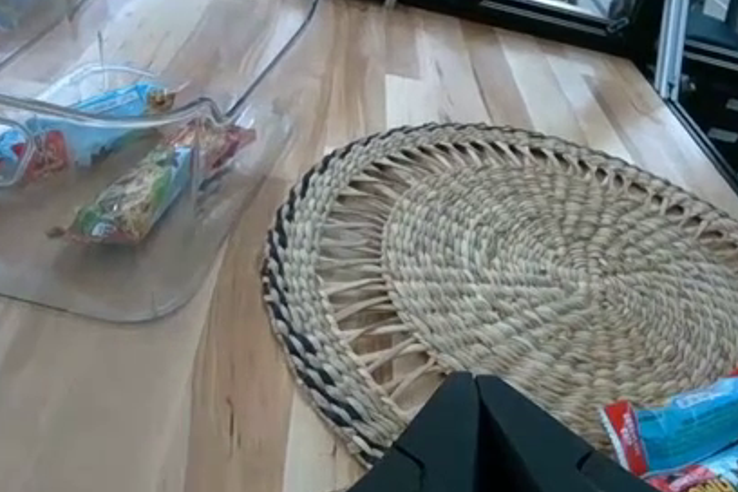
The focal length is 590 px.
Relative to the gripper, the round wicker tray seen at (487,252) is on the right.
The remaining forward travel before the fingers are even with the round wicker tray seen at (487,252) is 0.25m.
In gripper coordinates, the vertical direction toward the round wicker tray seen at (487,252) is down.
